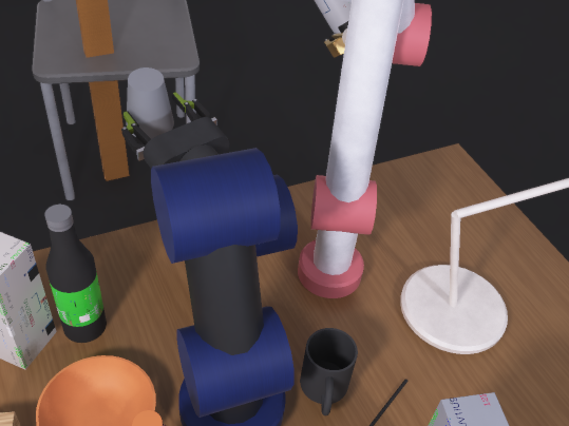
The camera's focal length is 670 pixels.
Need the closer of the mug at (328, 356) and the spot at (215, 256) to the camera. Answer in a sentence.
Of the mug at (328, 356) and the spot at (215, 256), the shallower in depth is the spot at (215, 256).
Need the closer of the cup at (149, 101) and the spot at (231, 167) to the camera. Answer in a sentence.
Of the cup at (149, 101) and the spot at (231, 167), the shallower in depth is the spot at (231, 167).
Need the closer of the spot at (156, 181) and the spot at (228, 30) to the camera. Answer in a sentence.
Of the spot at (156, 181) and the spot at (228, 30), the shallower in depth is the spot at (156, 181).
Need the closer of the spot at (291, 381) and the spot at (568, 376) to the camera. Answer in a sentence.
Of the spot at (291, 381) and the spot at (568, 376), the shallower in depth is the spot at (291, 381).
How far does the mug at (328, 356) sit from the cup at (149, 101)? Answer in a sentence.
A straight line from the cup at (149, 101) to the mug at (328, 356) would be 0.453 m long.
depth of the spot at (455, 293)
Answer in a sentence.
Looking through the camera, the spot at (455, 293) is about 0.982 m away.
